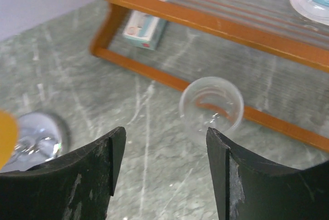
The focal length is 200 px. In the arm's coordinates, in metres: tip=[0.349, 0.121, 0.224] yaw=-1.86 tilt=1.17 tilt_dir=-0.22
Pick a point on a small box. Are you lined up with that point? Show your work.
Small box: at (143, 27)
Where the gripper would land if lowered vertically: (191, 154)
Error right in the picture ≈ -0.078 m
Error up in the picture ≈ 0.226 m
Picture right, in the arm's axes = (cos(yaw), sin(yaw)) = (cos(-1.86), sin(-1.86)) = (-0.285, -0.958)
Picture up, in the arm's axes = (-sin(yaw), cos(yaw)) = (0.958, -0.285)
Move = error right × picture right + error up × picture up = -0.078 × (-0.285, -0.958) + 0.226 × (0.958, -0.285) = (0.239, 0.010) m
Target = tip + move = (0.349, 0.121) + (0.239, 0.010) = (0.588, 0.131) m
Distance to move = √(0.239² + 0.010²) = 0.239 m
Lined up (within 0.02 m)? 0.239 ≥ 0.02, so no
